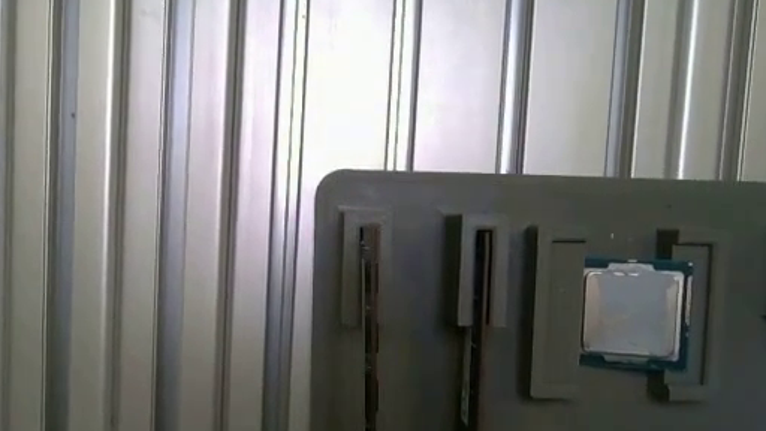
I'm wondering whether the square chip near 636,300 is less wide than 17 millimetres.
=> no
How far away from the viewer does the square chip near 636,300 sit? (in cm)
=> about 19.4 centimetres
